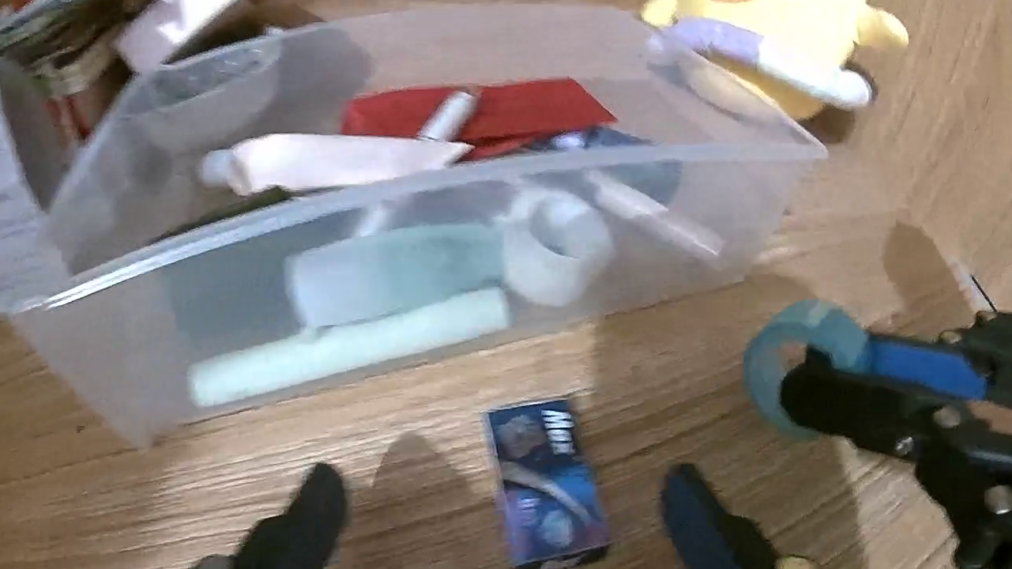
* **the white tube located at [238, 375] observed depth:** 13.4 cm
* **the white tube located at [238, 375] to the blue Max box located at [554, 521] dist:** 10.3 cm
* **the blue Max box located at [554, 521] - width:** 2.7 cm
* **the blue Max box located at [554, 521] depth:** 12.7 cm
